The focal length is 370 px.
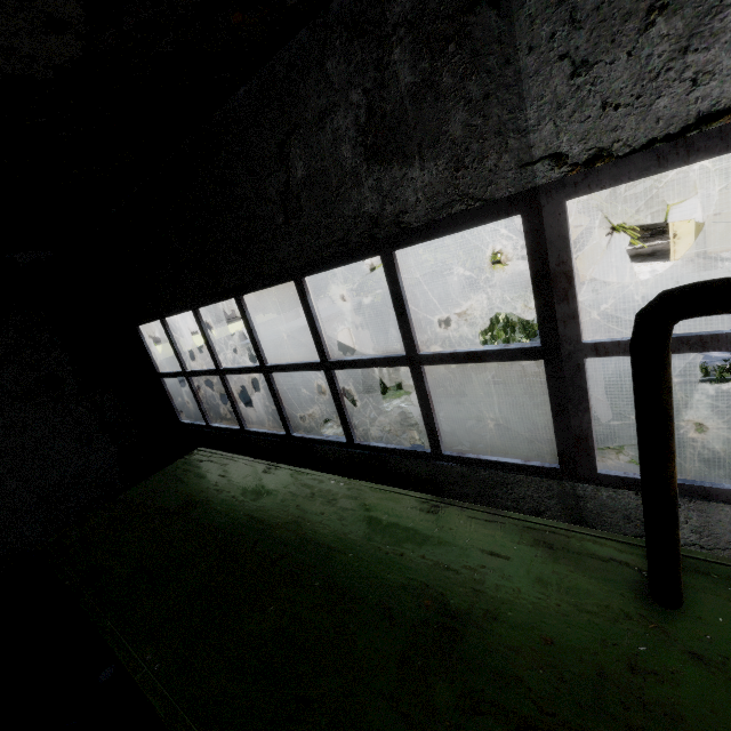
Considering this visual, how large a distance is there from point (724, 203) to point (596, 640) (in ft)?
80.4

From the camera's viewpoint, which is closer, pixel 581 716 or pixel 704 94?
pixel 581 716

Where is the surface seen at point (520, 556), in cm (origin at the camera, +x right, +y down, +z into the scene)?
(96, 118, 226)

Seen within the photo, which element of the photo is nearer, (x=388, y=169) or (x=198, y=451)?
(x=388, y=169)

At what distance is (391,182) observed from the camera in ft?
10.4

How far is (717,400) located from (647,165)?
8729mm

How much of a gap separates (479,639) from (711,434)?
8.18m

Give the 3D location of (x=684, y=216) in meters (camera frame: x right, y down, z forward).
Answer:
(16.27, -7.60, 18.62)

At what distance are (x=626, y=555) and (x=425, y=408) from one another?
2164 millimetres

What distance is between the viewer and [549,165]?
8.14 feet

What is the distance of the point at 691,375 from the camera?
355 inches

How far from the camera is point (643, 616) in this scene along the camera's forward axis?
1771 mm

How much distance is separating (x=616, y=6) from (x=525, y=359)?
87.9 inches

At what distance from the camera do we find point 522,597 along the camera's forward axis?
79.4 inches

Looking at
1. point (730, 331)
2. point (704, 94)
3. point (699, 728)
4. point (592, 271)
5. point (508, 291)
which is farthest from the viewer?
point (508, 291)

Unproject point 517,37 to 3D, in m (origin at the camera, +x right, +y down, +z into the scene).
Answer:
(0.97, -2.09, 2.32)

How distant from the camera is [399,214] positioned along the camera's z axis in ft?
10.7

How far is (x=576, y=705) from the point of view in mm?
1530

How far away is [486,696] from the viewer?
64.8 inches

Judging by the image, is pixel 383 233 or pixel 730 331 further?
pixel 383 233

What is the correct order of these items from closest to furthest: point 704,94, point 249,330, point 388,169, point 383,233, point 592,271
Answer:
point 704,94, point 388,169, point 383,233, point 249,330, point 592,271

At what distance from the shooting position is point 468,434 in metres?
9.65

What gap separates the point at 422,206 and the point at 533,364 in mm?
11188
